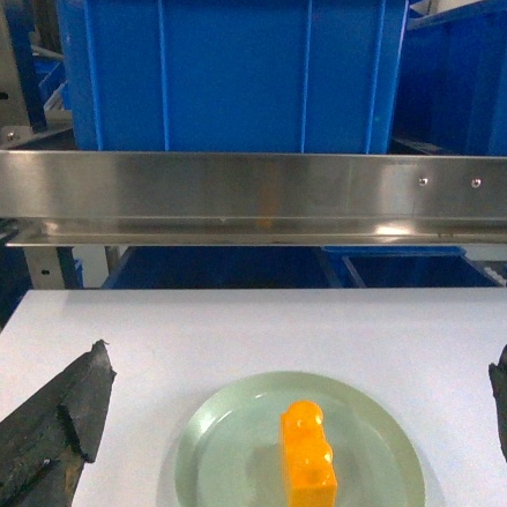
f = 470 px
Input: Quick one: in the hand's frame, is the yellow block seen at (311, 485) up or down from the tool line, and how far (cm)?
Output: In the gripper's own frame, the vertical correction needed to align with the yellow block seen at (311, 485) is 21.3 cm down.
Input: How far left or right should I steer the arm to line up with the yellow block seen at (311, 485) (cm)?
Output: Probably 2.9 cm to the right.
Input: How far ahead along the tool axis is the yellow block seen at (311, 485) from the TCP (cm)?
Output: Still 11.5 cm.
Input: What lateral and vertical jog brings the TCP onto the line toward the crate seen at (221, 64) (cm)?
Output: That's 3.9 cm to the left and 1.3 cm up.
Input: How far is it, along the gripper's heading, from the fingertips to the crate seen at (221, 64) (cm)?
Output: 39.4 cm.
